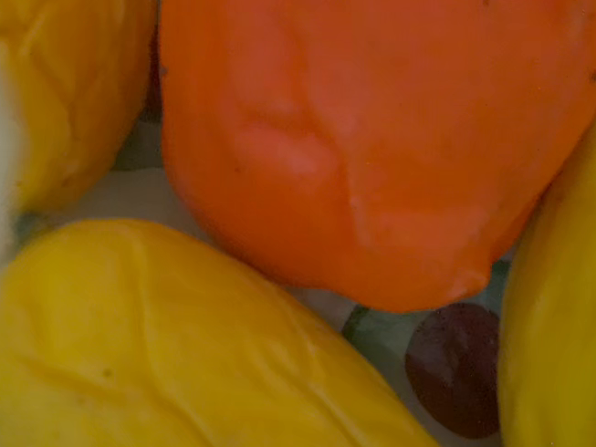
Question: The orange fruit @ <386, 35> closer than 10 cm to the lens? (Y/N)
Answer: Y

Question: What's the straight distance from the orange fruit @ <386, 35> over to pixel <182, 119> in cm? Leave out the unit.
Answer: 3

Question: What distance separates pixel <368, 95> from pixel <317, 273> in cm? Leave out the unit.
Answer: 3

Question: What's the z-distance of pixel <329, 390> from the camera in cm? Leave out the unit.
Answer: 9

Question: For this image, determine the depth of pixel <247, 255>. In cm, please. Leave out the unit.
Answer: 10

